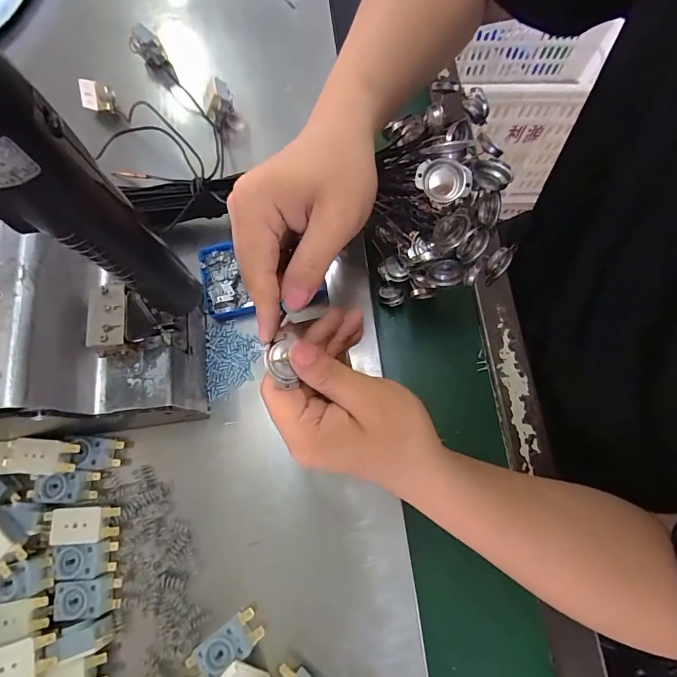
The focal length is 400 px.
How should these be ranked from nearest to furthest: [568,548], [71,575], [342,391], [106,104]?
[342,391] → [568,548] → [71,575] → [106,104]

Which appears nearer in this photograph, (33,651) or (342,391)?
(342,391)

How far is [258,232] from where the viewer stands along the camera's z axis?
0.211 meters

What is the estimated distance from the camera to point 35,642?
28.5 centimetres

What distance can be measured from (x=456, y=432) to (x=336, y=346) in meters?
0.172

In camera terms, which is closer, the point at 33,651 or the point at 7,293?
the point at 7,293

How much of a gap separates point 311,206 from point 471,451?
0.260 meters

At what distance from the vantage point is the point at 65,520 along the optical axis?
0.316 meters

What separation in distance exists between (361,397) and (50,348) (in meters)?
0.216

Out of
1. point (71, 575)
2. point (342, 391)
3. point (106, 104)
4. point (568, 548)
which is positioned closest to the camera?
point (342, 391)

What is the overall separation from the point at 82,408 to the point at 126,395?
0.097 ft

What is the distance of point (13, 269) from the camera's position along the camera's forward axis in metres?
0.238

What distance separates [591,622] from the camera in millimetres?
273

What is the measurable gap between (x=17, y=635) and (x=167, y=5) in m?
0.757

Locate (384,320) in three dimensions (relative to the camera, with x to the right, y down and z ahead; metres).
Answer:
(0.046, -0.018, 0.395)

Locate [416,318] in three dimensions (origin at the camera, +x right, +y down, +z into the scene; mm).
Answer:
(78, -20, 396)

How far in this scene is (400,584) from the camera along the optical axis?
0.324m

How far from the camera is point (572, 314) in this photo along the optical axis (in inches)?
13.33

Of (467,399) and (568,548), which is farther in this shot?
(467,399)

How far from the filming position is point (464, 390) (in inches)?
14.69

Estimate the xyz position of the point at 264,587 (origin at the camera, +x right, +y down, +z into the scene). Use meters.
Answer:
(-0.060, 0.202, 0.321)

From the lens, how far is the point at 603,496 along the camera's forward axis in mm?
303

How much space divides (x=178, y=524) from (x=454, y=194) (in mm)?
333
